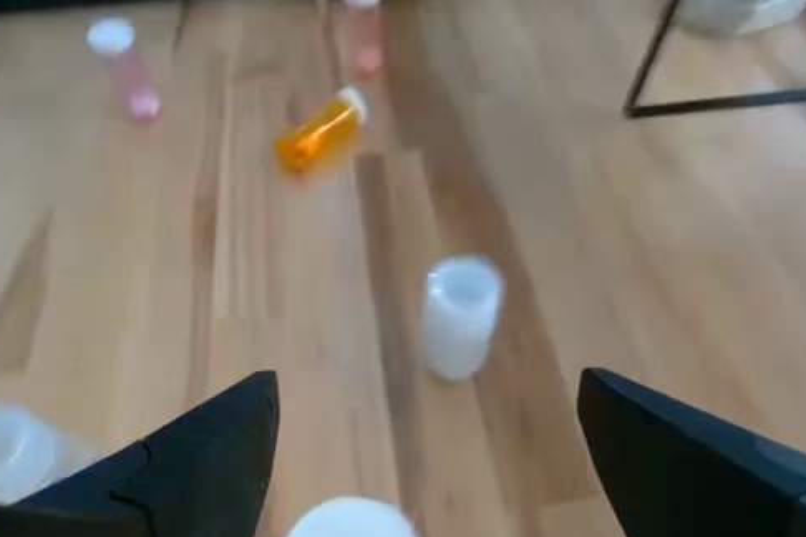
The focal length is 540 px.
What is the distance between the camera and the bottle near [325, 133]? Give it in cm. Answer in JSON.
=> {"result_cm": 34.5}
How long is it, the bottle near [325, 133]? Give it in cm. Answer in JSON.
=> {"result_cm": 6.7}
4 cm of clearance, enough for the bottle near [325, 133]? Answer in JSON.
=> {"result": true}
